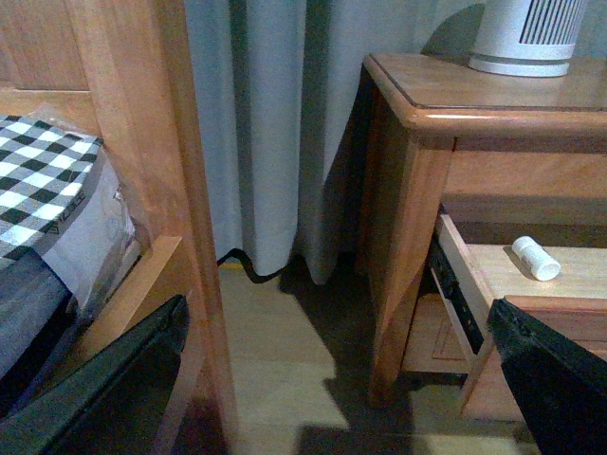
In terms of distance to the camera, between pixel (25, 164) and pixel (153, 129) the larger belongs to pixel (153, 129).
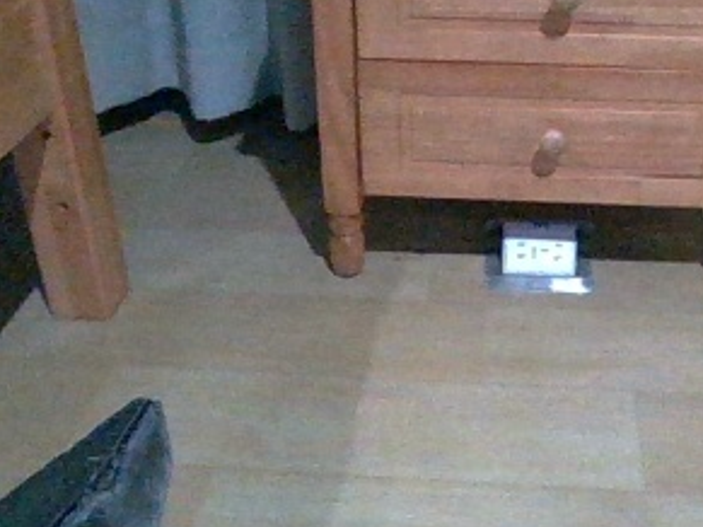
In terms of distance to the camera, between pixel (114, 223) and pixel (510, 472) the larger belongs to pixel (114, 223).
